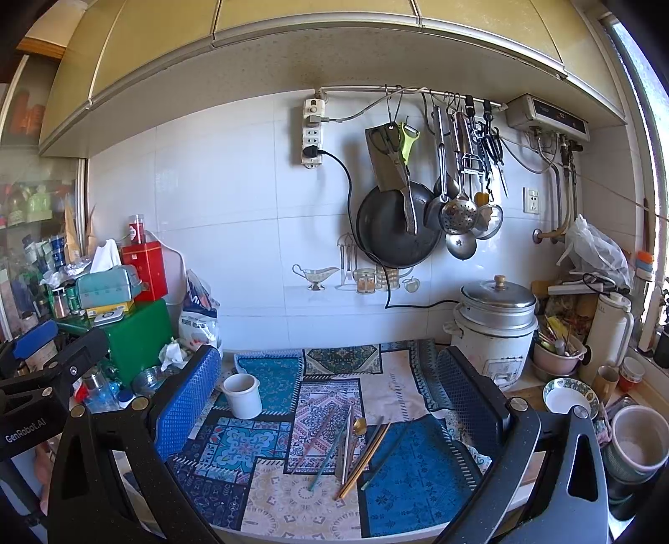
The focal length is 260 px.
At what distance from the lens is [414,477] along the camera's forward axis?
37.2cm

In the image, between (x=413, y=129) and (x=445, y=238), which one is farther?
(x=445, y=238)

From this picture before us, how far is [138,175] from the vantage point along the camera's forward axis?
27.32 inches

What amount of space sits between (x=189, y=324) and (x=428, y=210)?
2.460ft

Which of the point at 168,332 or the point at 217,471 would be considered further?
the point at 168,332

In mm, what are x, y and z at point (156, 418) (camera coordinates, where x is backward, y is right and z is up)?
(-60, -55, -46)

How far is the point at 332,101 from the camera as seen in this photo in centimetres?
61.6

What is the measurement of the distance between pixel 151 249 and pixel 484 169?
3.357 feet

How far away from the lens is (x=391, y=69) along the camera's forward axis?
0.469 metres

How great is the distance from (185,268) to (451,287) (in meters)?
0.866

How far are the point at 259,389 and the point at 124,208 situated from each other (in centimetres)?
81.7

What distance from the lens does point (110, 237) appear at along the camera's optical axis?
2.468 ft

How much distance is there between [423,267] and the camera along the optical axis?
2.405 ft

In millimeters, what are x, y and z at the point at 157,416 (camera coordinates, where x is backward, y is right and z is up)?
(-61, -55, -45)

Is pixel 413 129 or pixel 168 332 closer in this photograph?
pixel 413 129

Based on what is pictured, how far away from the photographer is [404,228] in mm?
630

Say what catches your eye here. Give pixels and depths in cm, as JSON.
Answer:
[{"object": "white cup", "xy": [241, 394], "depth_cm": 53.7}, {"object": "rice cooker", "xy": [494, 335], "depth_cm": 51.1}, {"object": "utensils", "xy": [365, 457], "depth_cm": 44.0}, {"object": "patchwork cloth", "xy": [389, 473], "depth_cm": 39.2}]

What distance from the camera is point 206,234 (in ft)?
2.423
